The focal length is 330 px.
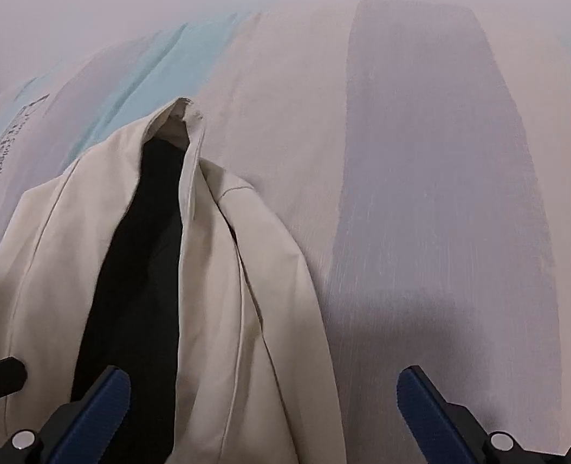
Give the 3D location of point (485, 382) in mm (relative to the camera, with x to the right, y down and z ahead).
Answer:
(97, 67, 125)

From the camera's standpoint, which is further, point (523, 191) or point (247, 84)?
point (247, 84)

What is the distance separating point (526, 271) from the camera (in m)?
0.15

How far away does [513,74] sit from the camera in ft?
0.75

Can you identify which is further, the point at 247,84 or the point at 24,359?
the point at 247,84

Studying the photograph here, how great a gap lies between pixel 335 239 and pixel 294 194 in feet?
0.13

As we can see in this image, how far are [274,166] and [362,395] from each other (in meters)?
0.15

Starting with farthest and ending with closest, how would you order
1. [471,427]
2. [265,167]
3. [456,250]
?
1. [265,167]
2. [456,250]
3. [471,427]

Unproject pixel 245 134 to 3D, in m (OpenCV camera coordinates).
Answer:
(-0.029, -0.074, 0.240)

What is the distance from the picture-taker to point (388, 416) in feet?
0.42

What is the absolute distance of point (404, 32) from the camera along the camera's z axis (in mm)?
281

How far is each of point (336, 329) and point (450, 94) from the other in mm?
204

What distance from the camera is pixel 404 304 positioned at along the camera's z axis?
155mm

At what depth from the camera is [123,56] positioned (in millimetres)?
403

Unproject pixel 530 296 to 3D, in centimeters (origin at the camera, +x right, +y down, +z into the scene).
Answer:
(13.3, 2.9, 14.1)

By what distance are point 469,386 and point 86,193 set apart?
209 millimetres

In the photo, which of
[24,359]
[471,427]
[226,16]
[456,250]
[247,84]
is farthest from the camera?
[226,16]

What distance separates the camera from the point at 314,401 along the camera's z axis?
12.8 cm

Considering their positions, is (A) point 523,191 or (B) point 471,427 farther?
(A) point 523,191

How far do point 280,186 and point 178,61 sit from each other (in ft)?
0.82

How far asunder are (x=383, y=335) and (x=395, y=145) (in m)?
0.13

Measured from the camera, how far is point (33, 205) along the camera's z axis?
0.16 m

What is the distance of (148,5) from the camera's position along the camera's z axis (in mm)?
428
